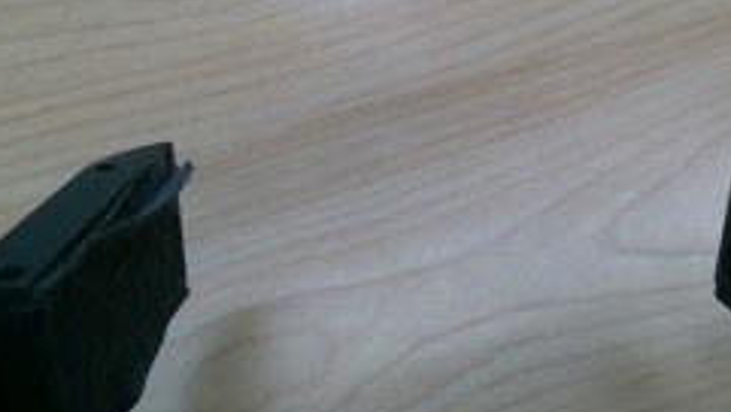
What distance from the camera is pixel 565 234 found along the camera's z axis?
0.13 meters

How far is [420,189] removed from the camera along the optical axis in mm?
131

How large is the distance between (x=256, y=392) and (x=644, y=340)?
6.9 centimetres

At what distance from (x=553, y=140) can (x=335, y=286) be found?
5.5 centimetres

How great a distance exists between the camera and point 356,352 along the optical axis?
0.383 feet

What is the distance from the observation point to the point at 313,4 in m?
0.16

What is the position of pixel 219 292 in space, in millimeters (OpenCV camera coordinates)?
(-27, 16, 126)

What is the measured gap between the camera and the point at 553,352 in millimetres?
116

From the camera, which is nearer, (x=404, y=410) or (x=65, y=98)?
(x=404, y=410)

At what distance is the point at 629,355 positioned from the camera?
11.5 centimetres

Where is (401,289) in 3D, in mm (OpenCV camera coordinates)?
(7, 15, 122)

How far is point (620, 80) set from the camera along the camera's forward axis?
0.468ft

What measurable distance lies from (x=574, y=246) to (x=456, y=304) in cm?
2.6

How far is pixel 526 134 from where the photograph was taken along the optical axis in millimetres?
136

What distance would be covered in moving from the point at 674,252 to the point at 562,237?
0.070 feet

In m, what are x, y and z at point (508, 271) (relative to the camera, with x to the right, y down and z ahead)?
(0.027, 0.012, 0.123)

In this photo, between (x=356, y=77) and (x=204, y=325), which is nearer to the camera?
(x=204, y=325)

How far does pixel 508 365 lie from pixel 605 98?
0.207ft

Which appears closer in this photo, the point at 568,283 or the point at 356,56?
the point at 568,283

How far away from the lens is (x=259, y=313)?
0.12m

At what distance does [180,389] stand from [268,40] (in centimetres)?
7.8
